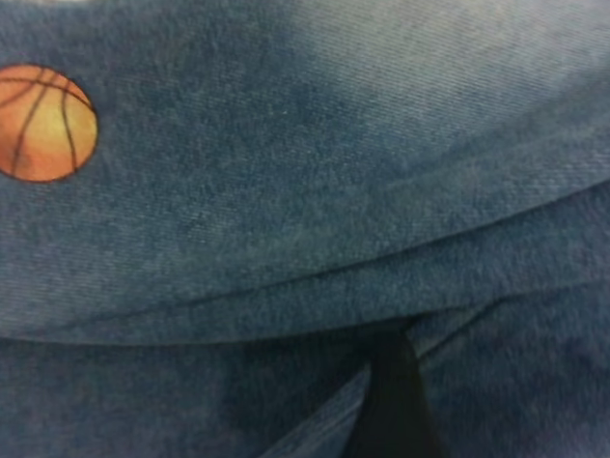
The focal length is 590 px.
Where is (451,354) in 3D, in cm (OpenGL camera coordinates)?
(3.0, -2.6, -12.3)

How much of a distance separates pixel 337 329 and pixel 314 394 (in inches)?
0.56

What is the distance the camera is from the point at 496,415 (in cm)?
11.9

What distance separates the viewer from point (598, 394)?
0.391 ft

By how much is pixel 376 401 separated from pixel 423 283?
3.6 cm

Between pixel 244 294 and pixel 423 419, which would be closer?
pixel 423 419

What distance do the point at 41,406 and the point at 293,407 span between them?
0.051 m

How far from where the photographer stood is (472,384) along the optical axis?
0.121 m

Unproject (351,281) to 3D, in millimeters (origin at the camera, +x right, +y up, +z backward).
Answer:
(10, -11, -127)

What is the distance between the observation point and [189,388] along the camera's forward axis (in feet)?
0.405

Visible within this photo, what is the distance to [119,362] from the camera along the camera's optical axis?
12.5cm

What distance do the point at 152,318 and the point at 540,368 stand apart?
81 millimetres

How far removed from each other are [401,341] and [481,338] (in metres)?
0.019

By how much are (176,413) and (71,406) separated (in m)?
0.021

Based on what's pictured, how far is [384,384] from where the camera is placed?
10.1 cm

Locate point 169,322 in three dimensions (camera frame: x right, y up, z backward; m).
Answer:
(-0.028, -0.020, -0.124)

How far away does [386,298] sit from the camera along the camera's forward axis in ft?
0.409

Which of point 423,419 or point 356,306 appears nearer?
point 423,419

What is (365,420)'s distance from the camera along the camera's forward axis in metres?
0.092

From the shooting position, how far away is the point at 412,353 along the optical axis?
0.370 ft
